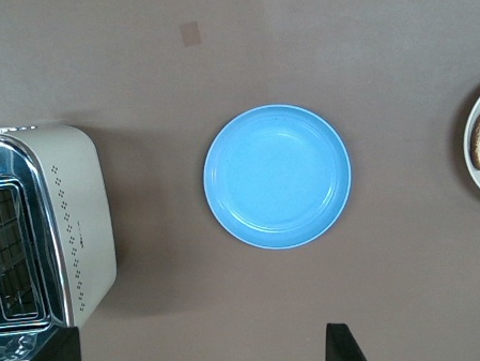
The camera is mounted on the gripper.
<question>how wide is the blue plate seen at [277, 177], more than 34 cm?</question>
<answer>no</answer>
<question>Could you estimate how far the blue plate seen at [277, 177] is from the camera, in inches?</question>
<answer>~23 in</answer>
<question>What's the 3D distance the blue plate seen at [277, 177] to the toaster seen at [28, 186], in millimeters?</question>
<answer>~313 mm</answer>
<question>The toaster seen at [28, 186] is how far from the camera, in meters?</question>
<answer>~0.41 m</answer>
